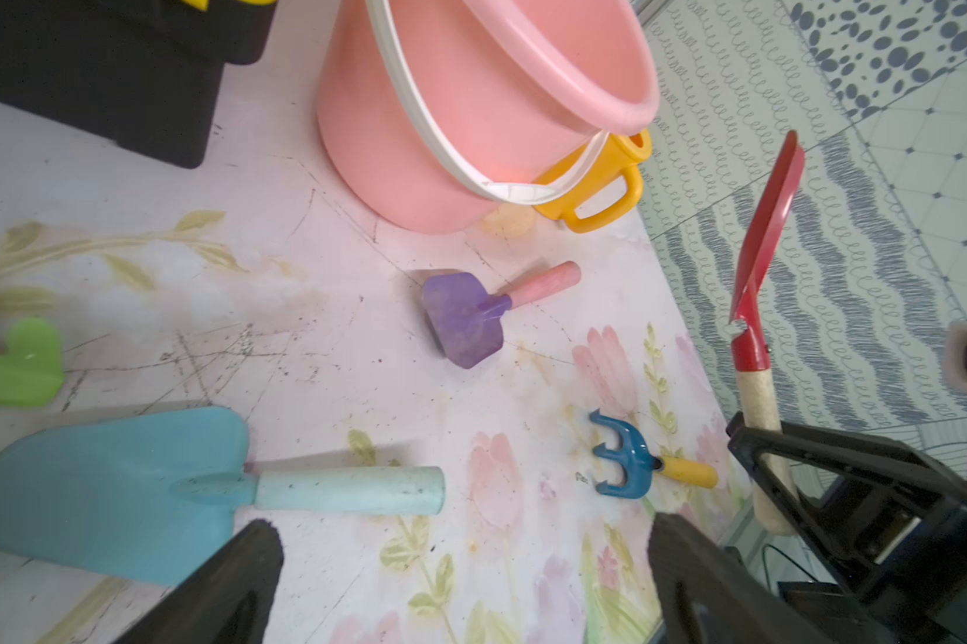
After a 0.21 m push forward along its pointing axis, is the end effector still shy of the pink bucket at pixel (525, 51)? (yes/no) No.
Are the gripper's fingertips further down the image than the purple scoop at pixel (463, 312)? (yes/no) Yes.
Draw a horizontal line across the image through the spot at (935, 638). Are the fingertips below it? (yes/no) No.
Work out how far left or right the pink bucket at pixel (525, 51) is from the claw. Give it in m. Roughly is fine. 0.03 m right.
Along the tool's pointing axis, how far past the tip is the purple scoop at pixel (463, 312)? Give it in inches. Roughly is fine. 9 in.
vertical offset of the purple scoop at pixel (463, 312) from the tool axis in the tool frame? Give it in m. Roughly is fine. 0.06 m down.
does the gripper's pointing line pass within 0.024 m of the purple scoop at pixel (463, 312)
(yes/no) No.
